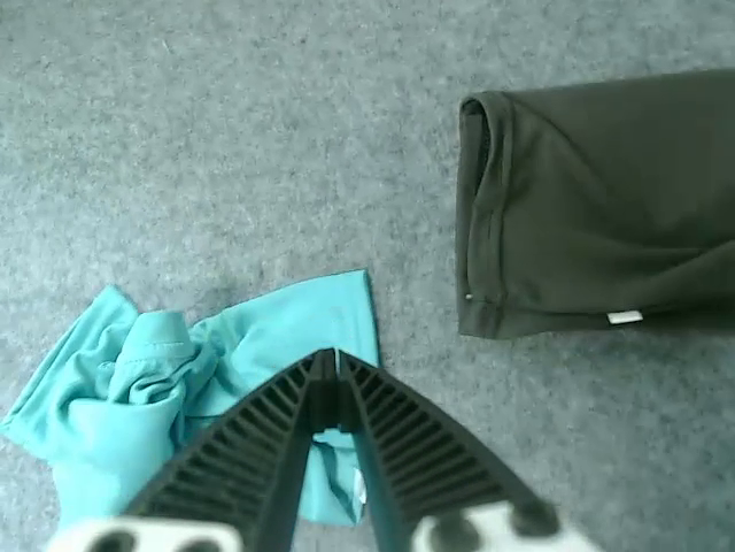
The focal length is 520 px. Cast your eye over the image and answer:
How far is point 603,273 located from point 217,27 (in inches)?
12.83

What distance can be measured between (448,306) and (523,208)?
75 millimetres

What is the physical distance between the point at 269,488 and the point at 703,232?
0.962ft

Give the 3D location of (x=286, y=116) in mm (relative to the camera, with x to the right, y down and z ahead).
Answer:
(-56, -113, 366)

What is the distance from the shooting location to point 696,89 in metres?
0.305

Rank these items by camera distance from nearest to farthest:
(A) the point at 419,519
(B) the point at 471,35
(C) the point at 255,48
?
(A) the point at 419,519 → (B) the point at 471,35 → (C) the point at 255,48

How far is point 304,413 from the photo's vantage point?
11.4cm

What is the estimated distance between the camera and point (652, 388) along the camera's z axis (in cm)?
28.1

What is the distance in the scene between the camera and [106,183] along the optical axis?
39.1cm

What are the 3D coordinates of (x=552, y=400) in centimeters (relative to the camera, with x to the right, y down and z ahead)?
(10.5, 6.9, 29.1)

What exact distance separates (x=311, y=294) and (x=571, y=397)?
0.165 metres

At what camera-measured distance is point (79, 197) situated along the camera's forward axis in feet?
1.294

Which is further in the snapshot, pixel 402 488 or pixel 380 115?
pixel 380 115

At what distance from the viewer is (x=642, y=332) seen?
0.943ft

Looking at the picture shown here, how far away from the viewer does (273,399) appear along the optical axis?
114mm

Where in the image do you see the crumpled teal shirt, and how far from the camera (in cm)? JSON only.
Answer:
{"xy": [149, 368], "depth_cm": 27.8}

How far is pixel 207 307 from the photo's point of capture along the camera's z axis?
13.83 inches

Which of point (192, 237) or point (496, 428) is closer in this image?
point (496, 428)
